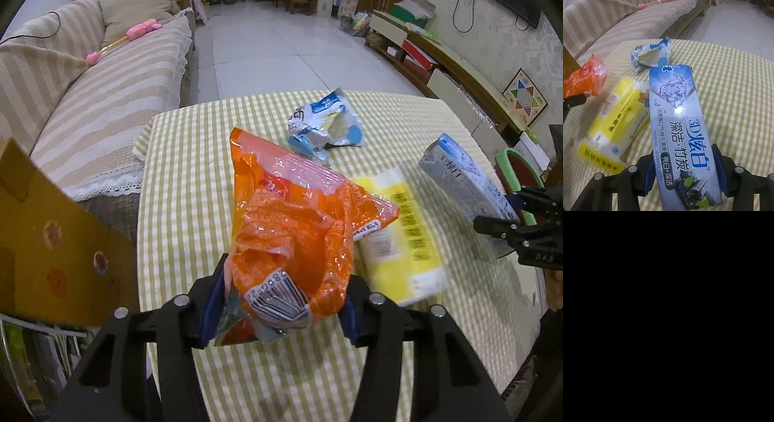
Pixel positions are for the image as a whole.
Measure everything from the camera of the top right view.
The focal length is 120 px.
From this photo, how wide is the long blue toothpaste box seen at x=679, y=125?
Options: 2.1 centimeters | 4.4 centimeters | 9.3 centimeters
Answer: 4.4 centimeters
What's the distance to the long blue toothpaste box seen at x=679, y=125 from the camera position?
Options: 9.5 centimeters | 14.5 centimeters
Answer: 9.5 centimeters
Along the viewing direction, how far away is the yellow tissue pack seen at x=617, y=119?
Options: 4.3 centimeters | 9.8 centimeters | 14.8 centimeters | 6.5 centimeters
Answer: 14.8 centimeters
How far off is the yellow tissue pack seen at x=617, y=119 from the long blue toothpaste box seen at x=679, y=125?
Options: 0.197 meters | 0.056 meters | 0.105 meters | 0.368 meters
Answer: 0.105 meters
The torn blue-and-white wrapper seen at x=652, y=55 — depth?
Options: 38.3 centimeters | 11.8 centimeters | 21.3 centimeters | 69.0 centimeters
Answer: 21.3 centimeters
